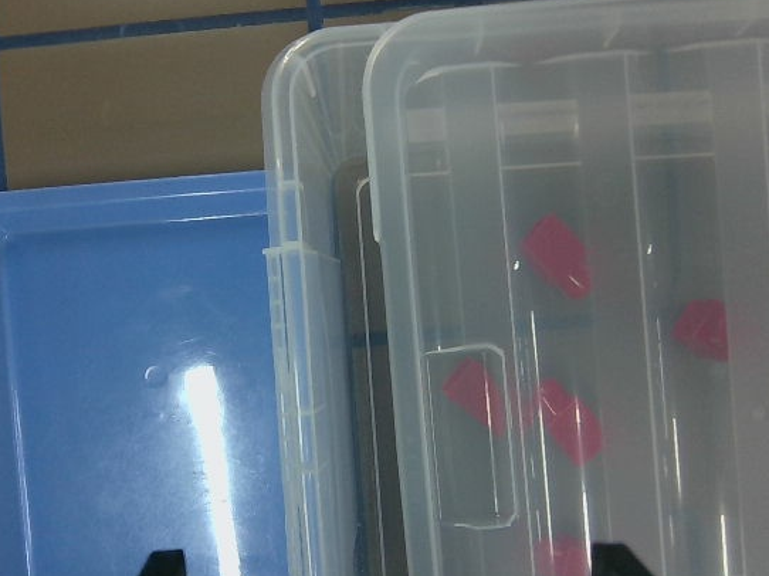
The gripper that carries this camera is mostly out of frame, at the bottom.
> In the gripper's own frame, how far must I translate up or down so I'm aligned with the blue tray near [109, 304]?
Up by 3.8 cm.
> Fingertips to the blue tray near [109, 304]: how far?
Roughly 37.2 cm.
